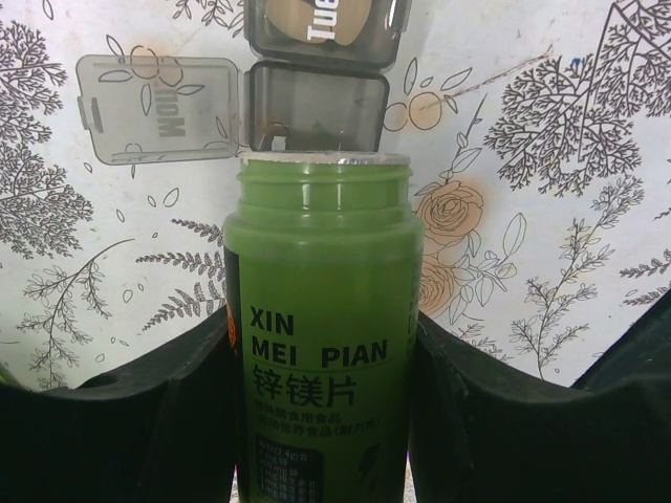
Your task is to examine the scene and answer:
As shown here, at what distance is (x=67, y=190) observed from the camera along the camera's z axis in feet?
0.506

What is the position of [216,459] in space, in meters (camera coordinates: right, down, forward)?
(-0.027, 0.050, 0.100)

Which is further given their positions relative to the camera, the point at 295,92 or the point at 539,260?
the point at 539,260

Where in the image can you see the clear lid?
[158,108]

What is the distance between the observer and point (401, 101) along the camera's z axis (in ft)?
0.443

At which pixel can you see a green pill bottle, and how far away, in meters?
[320, 347], 0.086 meters

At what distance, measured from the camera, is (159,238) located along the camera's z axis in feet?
0.550

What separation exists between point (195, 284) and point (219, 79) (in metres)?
0.090

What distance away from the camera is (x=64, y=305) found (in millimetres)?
190

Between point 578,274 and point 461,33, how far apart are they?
11.7 centimetres

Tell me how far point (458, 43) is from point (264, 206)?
0.281 ft

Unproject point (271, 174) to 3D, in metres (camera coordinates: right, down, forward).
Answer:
(-0.011, -0.016, 0.083)

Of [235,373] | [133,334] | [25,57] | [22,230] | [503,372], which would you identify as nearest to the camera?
[503,372]

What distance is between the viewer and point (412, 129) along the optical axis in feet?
0.462

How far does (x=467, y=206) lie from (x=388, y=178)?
0.084 metres

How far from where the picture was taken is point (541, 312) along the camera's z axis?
0.634ft

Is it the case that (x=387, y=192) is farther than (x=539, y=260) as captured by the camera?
No

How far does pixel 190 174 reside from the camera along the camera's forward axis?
0.494ft

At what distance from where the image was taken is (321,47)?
107 millimetres
